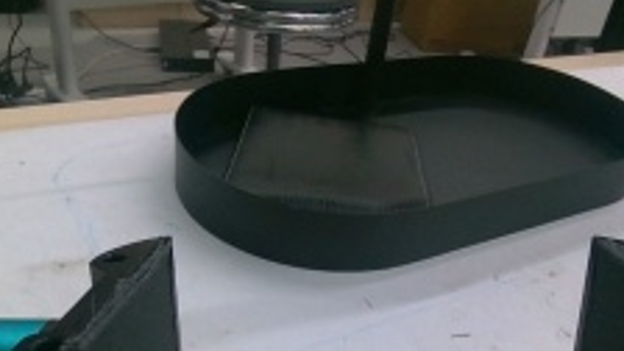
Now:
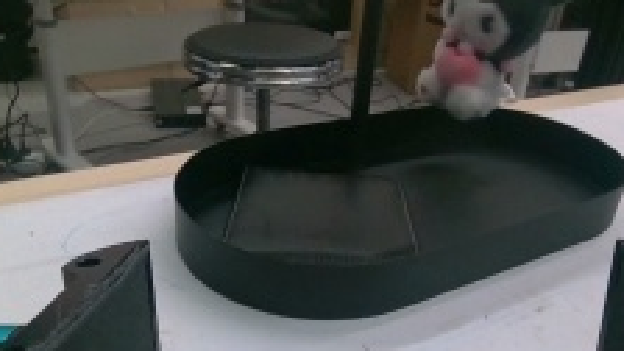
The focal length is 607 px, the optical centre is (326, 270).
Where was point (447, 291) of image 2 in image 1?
[456, 248]
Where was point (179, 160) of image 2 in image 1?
[181, 95]
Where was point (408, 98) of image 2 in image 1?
[423, 54]
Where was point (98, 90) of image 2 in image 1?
[104, 28]
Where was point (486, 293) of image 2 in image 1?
[497, 254]
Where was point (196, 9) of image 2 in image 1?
out of view
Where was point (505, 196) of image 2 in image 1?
[522, 155]
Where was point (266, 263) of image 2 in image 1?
[268, 206]
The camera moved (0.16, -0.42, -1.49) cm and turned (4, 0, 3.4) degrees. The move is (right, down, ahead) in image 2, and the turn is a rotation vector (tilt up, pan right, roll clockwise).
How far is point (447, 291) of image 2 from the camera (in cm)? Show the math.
In image 1: (456, 248)
Lens distortion: small
With the camera's turn undone = (456, 248) rotated by (-4, 0, -3.4) degrees = (456, 283)
Disparity in x = 456 − 447 = 9 px, too small to triangulate
Depth by eye ≈ 30.2 cm
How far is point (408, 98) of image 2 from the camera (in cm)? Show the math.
In image 1: (423, 54)
Lens distortion: small
With the camera's turn undone = (423, 54) rotated by (-4, 0, -3.4) degrees = (409, 95)
Disparity in y = 95 − 98 = -3 px, too small to triangulate
Depth by eye ≈ 258.5 cm
